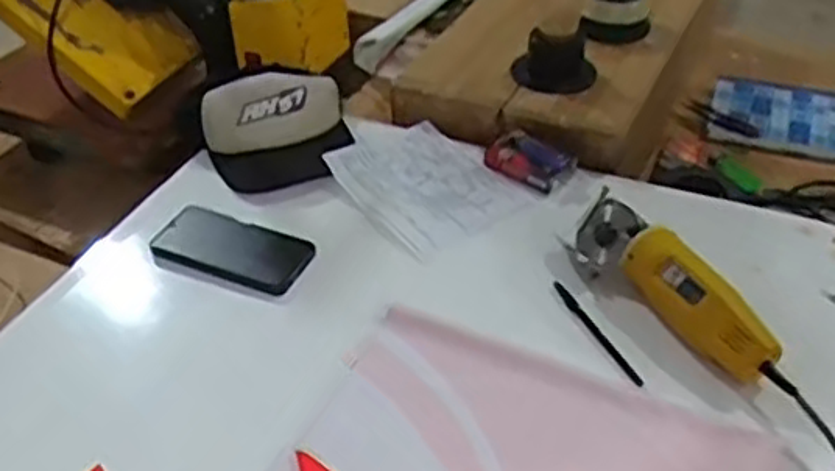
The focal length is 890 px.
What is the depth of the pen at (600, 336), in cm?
86.5
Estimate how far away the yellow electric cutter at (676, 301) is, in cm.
85.2
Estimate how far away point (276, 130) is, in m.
1.036
